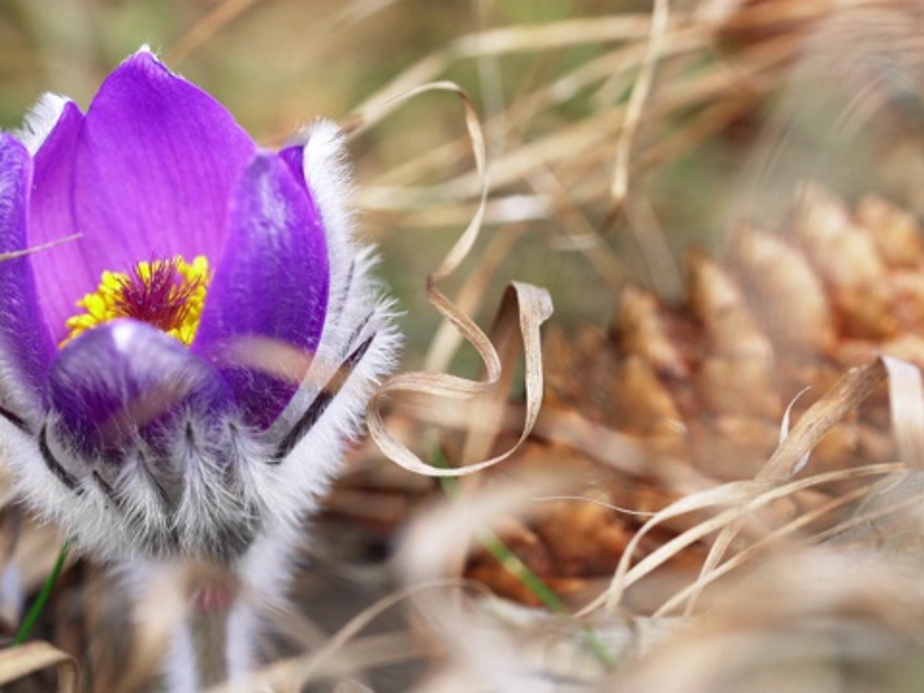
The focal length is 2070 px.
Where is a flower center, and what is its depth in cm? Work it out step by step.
Location: (147, 299)
Edge pixels: (66, 322), (205, 287)
Size in the image = sqrt((205 - 66)^2 + (322 - 287)^2) = 143 px
Actual size: about 1.4 cm
Distance = focal length * actual size / size in the image = 2070 * 1.4 / 143 = 20.3 cm
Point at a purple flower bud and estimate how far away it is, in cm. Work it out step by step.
Location: (164, 324)
Edge pixels: (114, 74), (218, 559)
Size in the image = sqrt((218 - 114)^2 + (559 - 74)^2) = 496 px
Actual size: about 4.7 cm
Distance = focal length * actual size / size in the image = 2070 * 4.7 / 496 = 19.6 cm
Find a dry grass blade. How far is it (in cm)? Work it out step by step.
Location: (472, 333)
Edge pixels: (464, 472), (468, 99)
Size in the image = sqrt((468 - 464)^2 + (472 - 99)^2) = 373 px
Actual size: about 3.7 cm
Distance = focal length * actual size / size in the image = 2070 * 3.7 / 373 = 20.5 cm
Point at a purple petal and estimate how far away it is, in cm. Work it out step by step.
Location: (135, 181)
Edge pixels: (41, 297), (206, 95)
Size in the image = sqrt((206 - 41)^2 + (297 - 95)^2) = 261 px
Actual size: about 2.6 cm
Distance = focal length * actual size / size in the image = 2070 * 2.6 / 261 = 20.6 cm
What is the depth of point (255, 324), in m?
0.188
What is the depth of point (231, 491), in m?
0.197
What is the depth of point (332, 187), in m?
0.197
